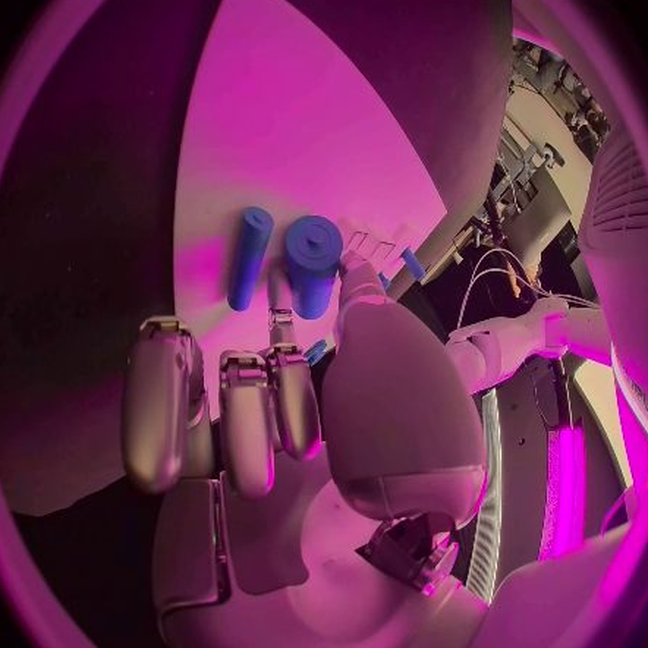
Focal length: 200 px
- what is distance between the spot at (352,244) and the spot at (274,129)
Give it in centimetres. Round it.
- ~9 centimetres
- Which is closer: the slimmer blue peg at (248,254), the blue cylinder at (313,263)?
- The slimmer blue peg is closest.
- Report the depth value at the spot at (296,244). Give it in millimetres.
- 108 millimetres, roughly.
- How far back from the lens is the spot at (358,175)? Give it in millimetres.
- Roughly 110 millimetres.
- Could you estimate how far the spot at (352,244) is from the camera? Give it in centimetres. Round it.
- 14 centimetres.
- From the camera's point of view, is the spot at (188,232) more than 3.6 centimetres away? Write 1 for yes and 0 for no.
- 1
